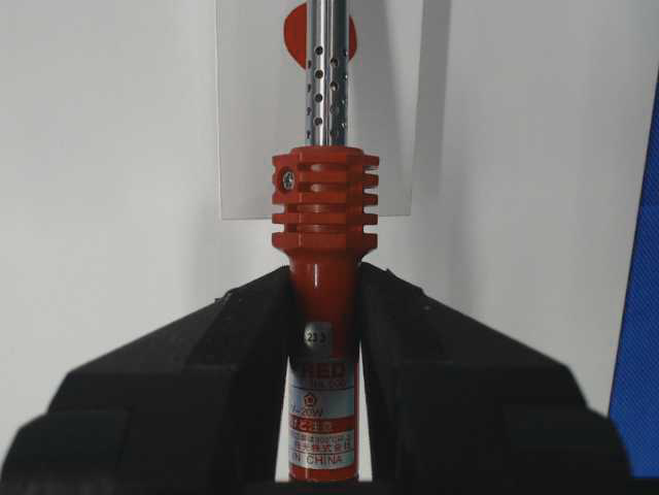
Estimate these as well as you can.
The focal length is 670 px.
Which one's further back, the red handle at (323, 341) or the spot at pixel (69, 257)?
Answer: spot at pixel (69, 257)
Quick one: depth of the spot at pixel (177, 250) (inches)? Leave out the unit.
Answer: 8.8
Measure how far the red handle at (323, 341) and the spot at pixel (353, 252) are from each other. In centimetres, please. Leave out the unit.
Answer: 2.1
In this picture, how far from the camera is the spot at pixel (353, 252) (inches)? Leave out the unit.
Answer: 5.8
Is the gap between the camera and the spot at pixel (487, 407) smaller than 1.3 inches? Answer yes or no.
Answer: No.
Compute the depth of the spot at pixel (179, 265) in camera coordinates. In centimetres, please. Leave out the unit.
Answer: 22.5
